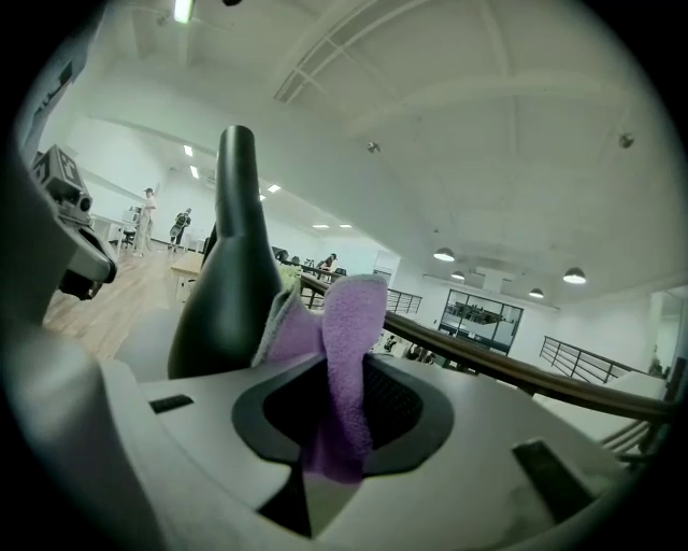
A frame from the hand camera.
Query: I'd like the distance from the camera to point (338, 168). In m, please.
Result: approx. 2.636 m
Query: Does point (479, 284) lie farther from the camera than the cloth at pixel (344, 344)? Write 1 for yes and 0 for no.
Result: 1
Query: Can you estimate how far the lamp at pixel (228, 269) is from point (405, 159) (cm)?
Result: approx. 323.3 cm
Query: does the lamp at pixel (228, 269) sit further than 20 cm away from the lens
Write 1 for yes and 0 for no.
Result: 0
